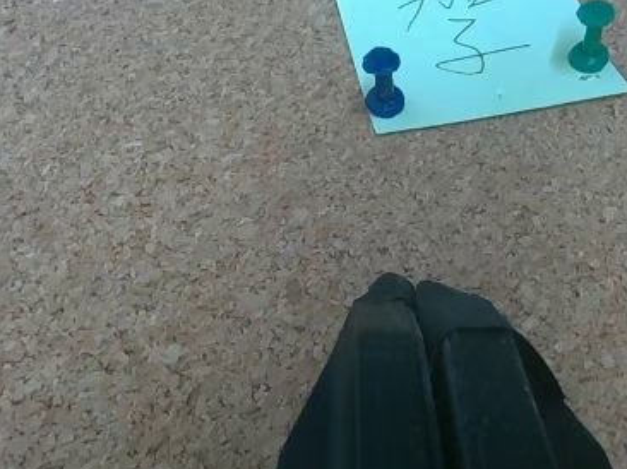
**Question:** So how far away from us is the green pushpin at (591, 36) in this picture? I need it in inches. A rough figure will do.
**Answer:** 5 inches, roughly.

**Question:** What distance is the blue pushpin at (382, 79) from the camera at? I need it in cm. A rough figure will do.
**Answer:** It's 13 centimetres away.

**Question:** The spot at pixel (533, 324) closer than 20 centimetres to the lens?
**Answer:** yes

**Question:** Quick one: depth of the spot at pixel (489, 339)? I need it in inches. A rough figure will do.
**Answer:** 3 inches, roughly.

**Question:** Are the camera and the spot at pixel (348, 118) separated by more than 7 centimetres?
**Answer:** yes

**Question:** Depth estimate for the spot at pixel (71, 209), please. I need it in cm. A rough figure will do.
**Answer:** About 13 centimetres.

